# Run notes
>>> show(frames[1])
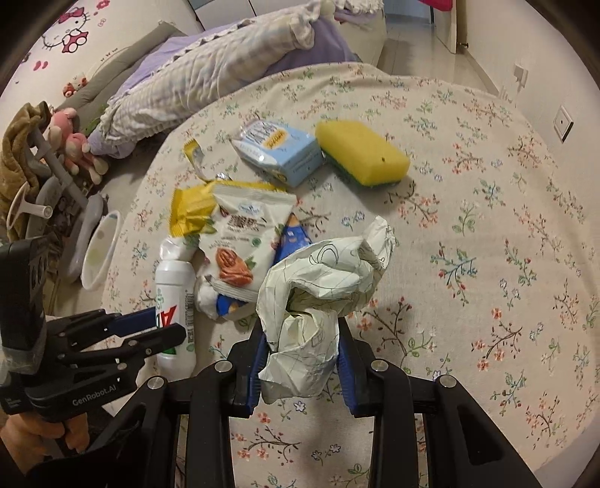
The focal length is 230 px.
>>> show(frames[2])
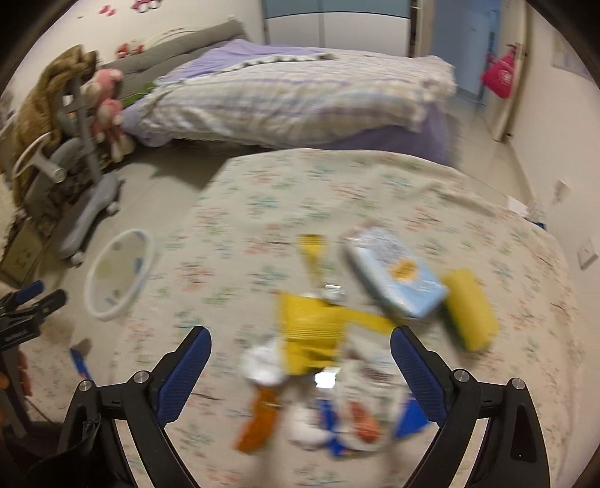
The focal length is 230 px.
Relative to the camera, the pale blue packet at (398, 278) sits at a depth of 21 centimeters.
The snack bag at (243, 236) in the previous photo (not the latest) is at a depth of 18 centimeters.
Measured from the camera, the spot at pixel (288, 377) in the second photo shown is 20 centimeters away.
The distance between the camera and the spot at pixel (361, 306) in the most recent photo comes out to 23 centimeters.
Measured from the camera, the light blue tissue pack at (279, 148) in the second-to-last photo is 21 centimeters away.
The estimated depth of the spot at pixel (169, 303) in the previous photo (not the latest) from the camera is 16 centimeters.
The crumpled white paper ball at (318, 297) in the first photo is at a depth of 9 centimeters.
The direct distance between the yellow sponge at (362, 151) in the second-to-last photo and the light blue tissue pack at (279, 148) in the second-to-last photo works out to 8 centimeters.
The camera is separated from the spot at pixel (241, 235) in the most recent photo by 30 centimeters.
